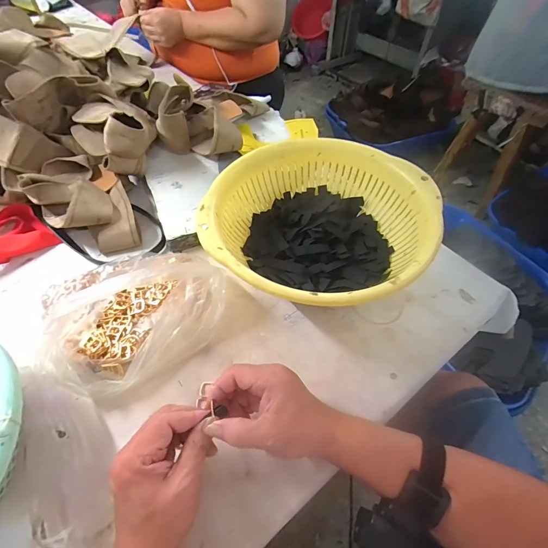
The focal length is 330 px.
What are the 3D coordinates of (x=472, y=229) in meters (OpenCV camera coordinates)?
(0.528, -0.119, 0.882)

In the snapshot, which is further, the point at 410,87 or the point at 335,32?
the point at 335,32

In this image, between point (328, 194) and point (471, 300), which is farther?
point (328, 194)

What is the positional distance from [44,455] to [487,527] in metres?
0.417

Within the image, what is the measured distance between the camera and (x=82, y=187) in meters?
0.485

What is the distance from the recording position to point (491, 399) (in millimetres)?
457

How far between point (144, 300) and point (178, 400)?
0.466 feet

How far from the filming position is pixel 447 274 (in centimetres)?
46.7

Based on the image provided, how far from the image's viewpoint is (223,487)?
32.5 centimetres

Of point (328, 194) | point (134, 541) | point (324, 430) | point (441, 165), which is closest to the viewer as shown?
point (134, 541)

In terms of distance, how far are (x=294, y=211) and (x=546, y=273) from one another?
718mm

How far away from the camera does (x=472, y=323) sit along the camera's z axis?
43.2 cm

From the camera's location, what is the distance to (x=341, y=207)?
0.494 meters

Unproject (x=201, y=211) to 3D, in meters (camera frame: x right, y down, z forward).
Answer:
(-0.087, -0.076, 0.401)

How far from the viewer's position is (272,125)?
662 mm

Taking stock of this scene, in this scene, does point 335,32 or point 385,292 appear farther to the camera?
point 335,32

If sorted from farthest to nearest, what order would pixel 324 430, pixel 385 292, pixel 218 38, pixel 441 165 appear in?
pixel 441 165 → pixel 218 38 → pixel 385 292 → pixel 324 430

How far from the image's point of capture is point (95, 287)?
0.360 metres

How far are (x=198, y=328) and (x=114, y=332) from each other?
105 mm

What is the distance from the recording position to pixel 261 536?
0.306 meters

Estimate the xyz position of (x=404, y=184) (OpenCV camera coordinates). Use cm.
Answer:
(17.6, -12.1, 44.9)

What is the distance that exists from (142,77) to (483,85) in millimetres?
930

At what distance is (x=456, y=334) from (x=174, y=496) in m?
0.364
